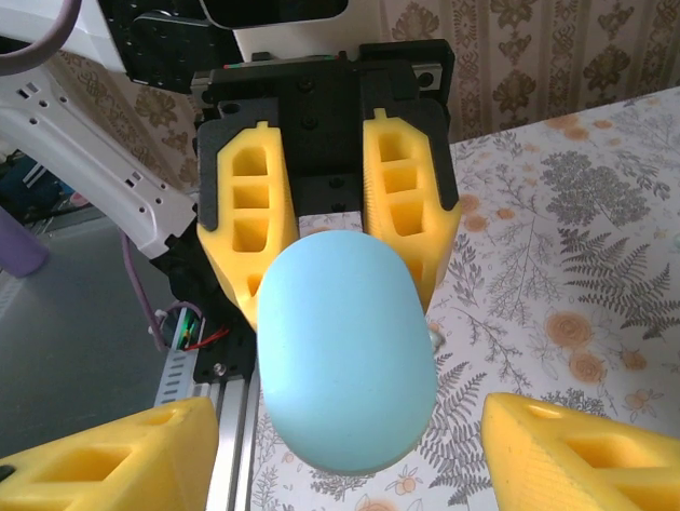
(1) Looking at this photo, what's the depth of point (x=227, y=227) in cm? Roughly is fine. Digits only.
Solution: 12
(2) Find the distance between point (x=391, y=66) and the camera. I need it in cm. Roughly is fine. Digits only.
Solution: 14
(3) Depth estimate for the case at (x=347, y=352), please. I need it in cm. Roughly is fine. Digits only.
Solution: 9
